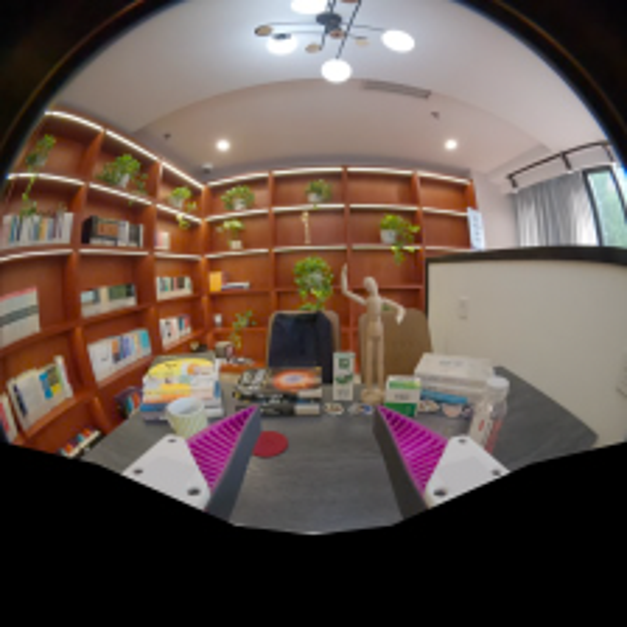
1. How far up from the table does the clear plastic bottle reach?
18.6 cm.
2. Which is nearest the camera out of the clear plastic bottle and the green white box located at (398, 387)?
The clear plastic bottle.
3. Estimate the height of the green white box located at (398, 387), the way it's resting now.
7.8 cm.
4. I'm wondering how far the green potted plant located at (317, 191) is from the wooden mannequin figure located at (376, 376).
222.0 cm.
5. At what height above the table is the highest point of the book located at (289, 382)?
5.1 cm.
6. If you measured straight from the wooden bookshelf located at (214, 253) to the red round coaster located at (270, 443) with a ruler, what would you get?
250.1 cm.
